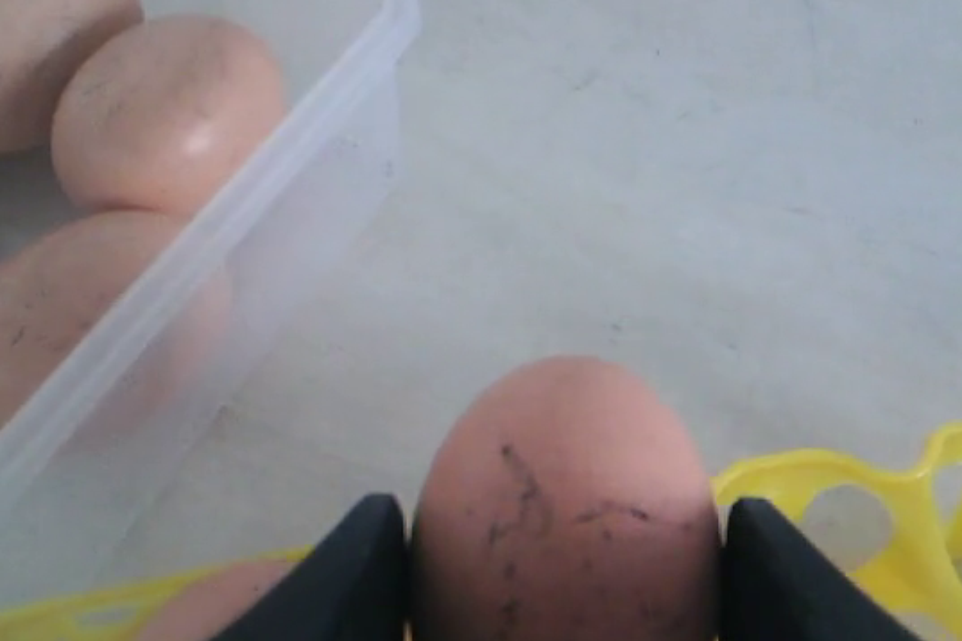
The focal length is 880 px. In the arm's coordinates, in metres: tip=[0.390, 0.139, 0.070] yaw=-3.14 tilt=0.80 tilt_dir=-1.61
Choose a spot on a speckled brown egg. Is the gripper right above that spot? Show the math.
Speckled brown egg: pixel (176, 101)
Spot straight below the gripper: (565, 557)
Error right in the picture: about -0.083 m
Error up in the picture: about 0.101 m
Picture right, in the arm's axes = (cos(yaw), sin(yaw)) = (cos(-3.14), sin(-3.14)) = (-1.000, -0.002)
Picture up, in the arm's axes = (-sin(yaw), cos(yaw)) = (0.002, -1.000)
Move = error right * picture right + error up * picture up = -0.083 * (-1.000, -0.002) + 0.101 * (0.002, -1.000) = (0.083, -0.101) m
Goal = tip + move = (0.390, 0.139) + (0.083, -0.101) = (0.473, 0.038) m
Length of the move = sqrt(0.083^2 + (-0.101)^2) = 0.131 m
Lined up (within 0.02 m)? 0.131 >= 0.02, so no
